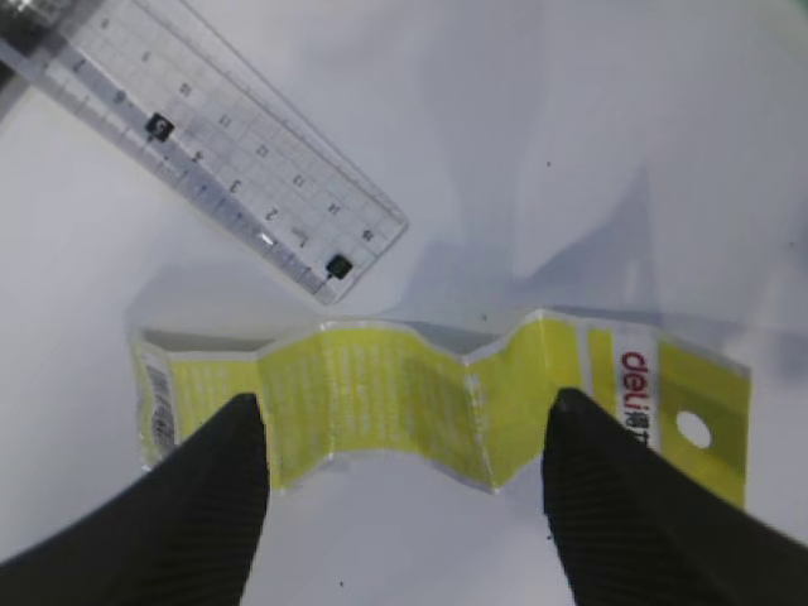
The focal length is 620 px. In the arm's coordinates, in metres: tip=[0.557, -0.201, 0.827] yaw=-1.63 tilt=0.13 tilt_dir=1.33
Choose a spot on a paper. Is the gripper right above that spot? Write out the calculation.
Paper: pixel (380, 385)
Spot straight below the gripper: (413, 343)
Gap right in the picture ≈ -0.008 m
Gap up in the picture ≈ -0.014 m
Picture right, in the arm's axes = (cos(yaw), sin(yaw)) = (cos(-1.63), sin(-1.63)) = (-0.059, -0.998)
Picture up, in the arm's axes = (-sin(yaw), cos(yaw)) = (0.998, -0.059)
Move = gap right × picture right + gap up × picture up = -0.008 × (-0.059, -0.998) + (-0.014) × (0.998, -0.059) = (-0.013, 0.009) m
New position = tip + move = (0.557, -0.201) + (-0.013, 0.009) = (0.544, -0.192) m
Distance to move = √((-0.013)² + 0.009²) = 0.016 m
Lined up (within 0.02 m)? 0.016 < 0.02, so yes
